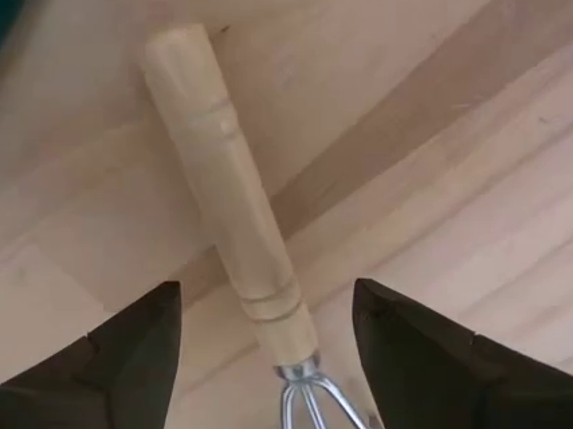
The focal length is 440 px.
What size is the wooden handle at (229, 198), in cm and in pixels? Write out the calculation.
Actual size: about 9.2 cm
Endpoints: (167, 31), (290, 363)
Apparent size = sqrt((290 - 167)^2 + (363 - 31)^2) = 354 px
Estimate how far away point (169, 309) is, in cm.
8.7
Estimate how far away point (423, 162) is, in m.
0.130
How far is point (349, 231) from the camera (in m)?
0.137
